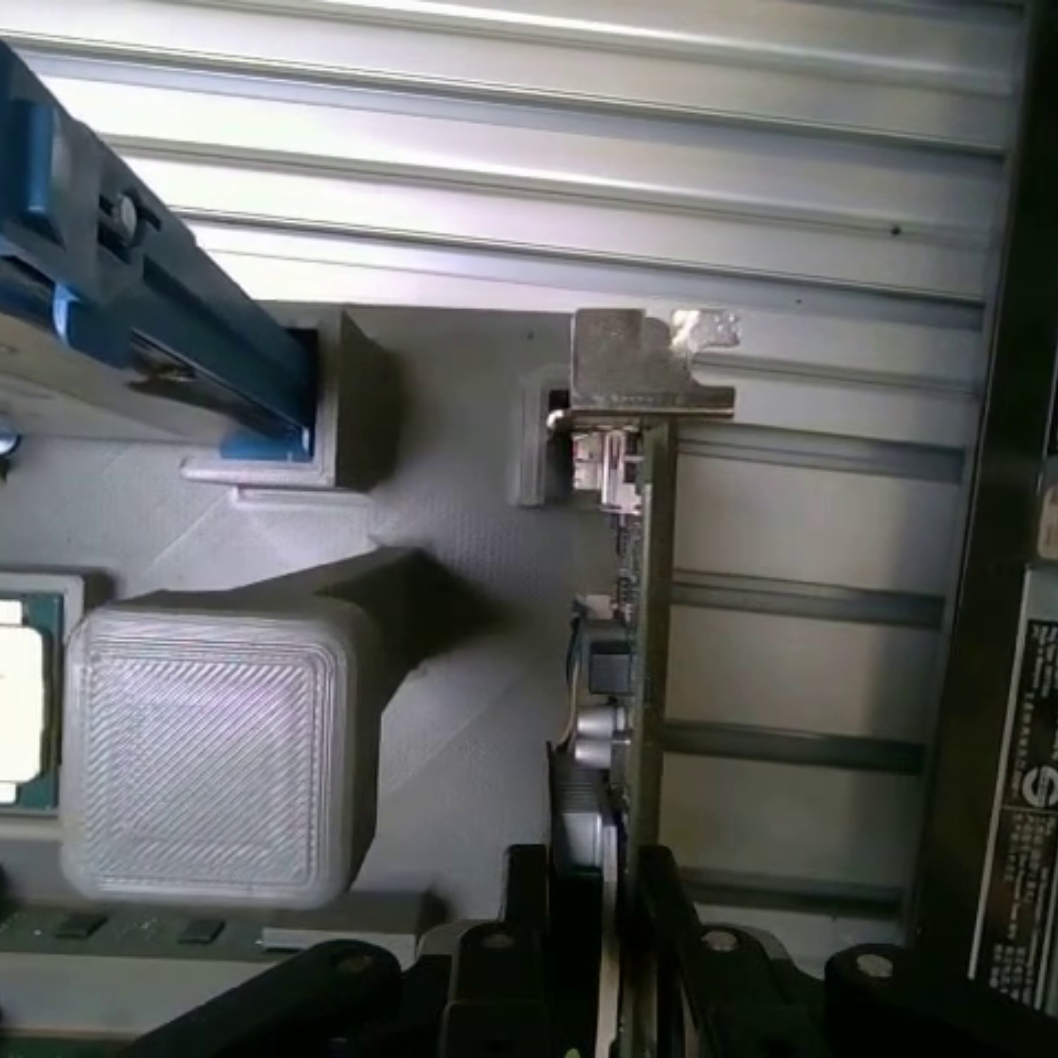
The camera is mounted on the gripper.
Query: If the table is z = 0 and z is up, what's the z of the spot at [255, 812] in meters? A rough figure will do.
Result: 0.14
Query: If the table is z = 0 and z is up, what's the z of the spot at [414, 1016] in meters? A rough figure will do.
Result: 0.13
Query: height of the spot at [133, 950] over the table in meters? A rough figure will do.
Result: 0.02
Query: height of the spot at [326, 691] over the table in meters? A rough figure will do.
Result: 0.14
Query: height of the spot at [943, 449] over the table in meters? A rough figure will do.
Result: 0.00
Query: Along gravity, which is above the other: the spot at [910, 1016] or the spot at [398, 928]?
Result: spot at [910, 1016]
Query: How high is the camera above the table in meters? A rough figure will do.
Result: 0.22
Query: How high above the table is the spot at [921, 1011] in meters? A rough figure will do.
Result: 0.14
